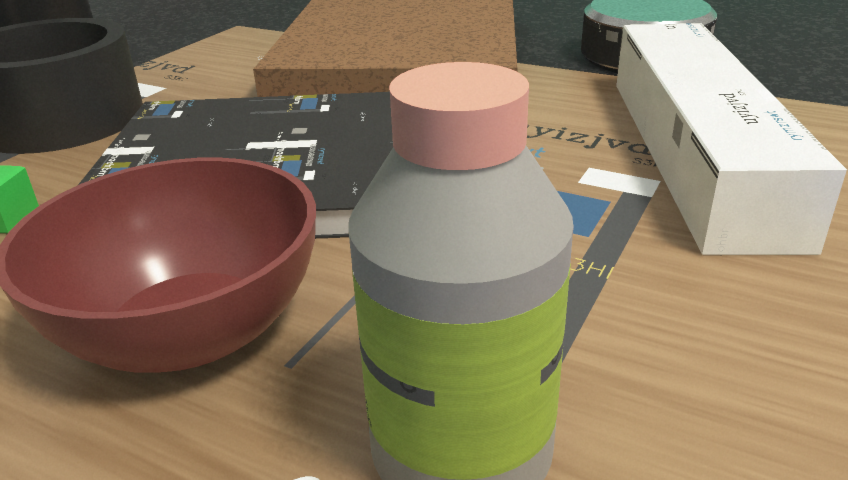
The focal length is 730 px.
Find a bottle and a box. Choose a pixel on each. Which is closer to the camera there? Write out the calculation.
Bottle: at (461, 283), depth ~ 15.2 cm
Box: at (726, 145), depth ~ 28.9 cm
Depths: 15.2 < 28.9
Closer to the camera: bottle
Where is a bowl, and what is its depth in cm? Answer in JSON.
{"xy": [162, 261], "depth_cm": 28.5}
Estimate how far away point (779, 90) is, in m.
0.44
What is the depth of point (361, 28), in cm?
50.8
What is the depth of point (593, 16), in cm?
47.5
